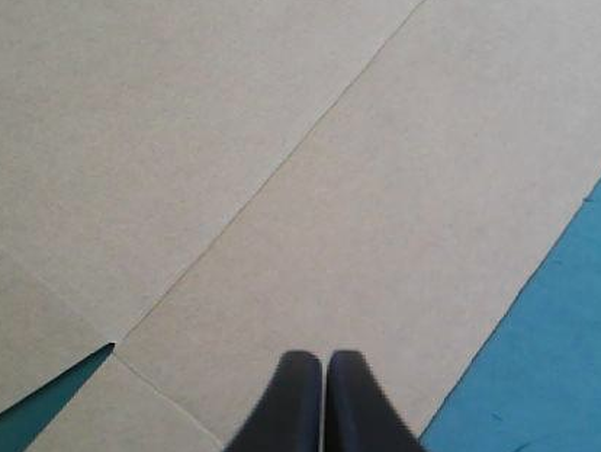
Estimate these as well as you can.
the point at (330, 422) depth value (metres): 0.098
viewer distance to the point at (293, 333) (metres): 0.243
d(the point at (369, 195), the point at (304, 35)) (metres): 0.077
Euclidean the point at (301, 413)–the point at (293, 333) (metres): 0.147
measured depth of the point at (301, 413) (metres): 0.096
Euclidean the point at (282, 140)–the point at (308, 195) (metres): 0.026
